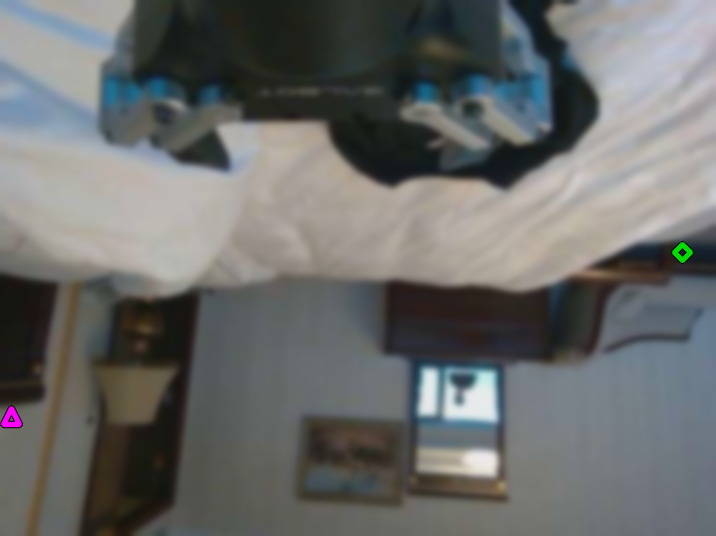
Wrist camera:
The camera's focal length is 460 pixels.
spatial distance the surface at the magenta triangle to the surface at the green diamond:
4.11m
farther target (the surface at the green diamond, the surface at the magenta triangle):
the surface at the green diamond
